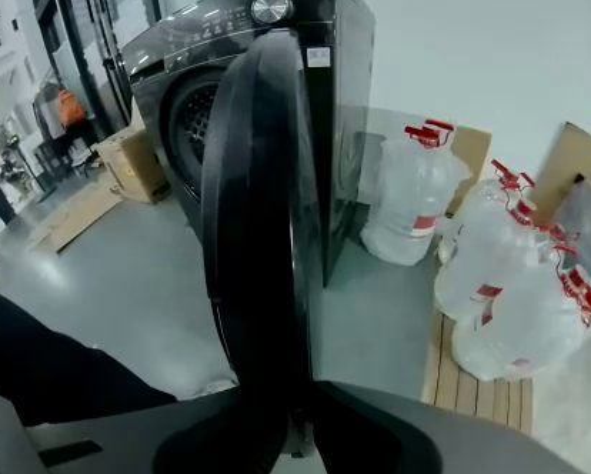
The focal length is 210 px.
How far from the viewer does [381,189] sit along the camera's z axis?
0.697m

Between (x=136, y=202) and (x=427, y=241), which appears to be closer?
(x=427, y=241)

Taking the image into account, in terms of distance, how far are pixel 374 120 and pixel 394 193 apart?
44.9cm

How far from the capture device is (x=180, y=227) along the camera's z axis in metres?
1.092

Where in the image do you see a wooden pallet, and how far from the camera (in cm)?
(481, 396), 43.1 cm

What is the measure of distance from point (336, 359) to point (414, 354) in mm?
250

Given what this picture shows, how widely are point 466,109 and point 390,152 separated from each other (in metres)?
0.533

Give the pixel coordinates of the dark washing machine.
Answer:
(269,49)

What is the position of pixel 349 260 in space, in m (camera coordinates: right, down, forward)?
(0.207, 0.089, 0.813)

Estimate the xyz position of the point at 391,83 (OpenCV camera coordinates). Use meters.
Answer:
(0.407, -0.691, 0.822)

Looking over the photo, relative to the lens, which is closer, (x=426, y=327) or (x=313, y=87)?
(x=313, y=87)

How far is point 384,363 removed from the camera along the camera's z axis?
0.531 m

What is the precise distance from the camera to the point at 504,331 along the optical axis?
388mm

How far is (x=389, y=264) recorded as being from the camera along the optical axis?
2.575 feet

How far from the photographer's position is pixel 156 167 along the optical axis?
49.93 inches

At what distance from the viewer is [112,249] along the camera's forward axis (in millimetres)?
1048

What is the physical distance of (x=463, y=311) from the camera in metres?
0.585

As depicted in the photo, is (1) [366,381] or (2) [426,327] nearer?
(1) [366,381]

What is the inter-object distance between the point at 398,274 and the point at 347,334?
12.46 inches
